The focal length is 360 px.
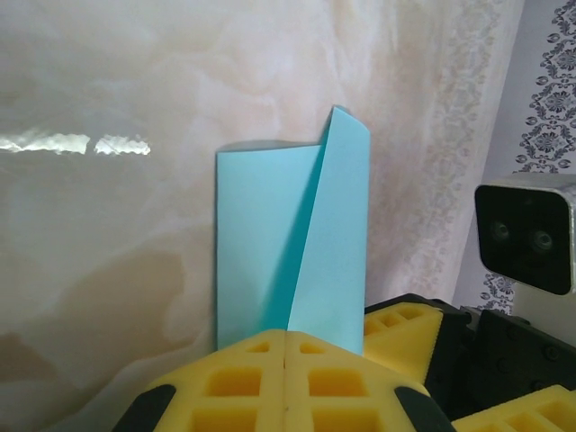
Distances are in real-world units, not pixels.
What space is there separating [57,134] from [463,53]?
0.900ft

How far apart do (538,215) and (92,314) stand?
0.451ft

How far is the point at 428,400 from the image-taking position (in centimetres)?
5.9

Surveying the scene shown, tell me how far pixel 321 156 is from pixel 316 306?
0.146ft

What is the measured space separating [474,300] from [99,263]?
2.256 ft

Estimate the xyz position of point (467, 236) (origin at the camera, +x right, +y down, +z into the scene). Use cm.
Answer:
(28.9, 2.7, 54.9)

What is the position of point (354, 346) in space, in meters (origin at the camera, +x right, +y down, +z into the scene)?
(0.023, 0.040, 0.112)

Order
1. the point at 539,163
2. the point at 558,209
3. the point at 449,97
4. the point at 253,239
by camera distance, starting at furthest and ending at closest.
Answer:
the point at 539,163 > the point at 449,97 > the point at 558,209 > the point at 253,239

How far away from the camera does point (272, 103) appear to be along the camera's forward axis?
0.290ft

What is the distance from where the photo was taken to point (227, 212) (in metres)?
0.08

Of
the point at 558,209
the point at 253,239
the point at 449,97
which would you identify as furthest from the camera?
the point at 449,97

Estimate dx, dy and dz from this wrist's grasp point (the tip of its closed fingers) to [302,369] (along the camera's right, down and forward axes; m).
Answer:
(0.003, -0.005, -0.025)

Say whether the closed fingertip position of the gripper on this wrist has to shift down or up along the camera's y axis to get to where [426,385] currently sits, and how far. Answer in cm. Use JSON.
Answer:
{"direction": "down", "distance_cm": 3.7}

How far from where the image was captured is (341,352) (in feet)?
0.25

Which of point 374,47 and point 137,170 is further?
point 374,47

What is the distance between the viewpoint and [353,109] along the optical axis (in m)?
0.13

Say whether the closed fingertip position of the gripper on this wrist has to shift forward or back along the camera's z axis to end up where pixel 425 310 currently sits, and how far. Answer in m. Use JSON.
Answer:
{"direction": "forward", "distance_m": 0.056}

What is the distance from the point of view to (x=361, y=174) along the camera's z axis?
0.394 feet

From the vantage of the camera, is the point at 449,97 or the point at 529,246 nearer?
the point at 529,246

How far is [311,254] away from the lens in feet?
0.34

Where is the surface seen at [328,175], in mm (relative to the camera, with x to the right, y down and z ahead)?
(14, -13, 108)

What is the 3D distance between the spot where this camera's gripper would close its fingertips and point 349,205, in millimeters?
48

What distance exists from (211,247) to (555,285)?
121 mm

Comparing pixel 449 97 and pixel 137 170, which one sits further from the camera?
pixel 449 97

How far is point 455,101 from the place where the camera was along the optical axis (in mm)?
261

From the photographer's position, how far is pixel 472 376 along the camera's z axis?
15.2 centimetres

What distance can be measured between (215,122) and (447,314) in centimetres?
12.7
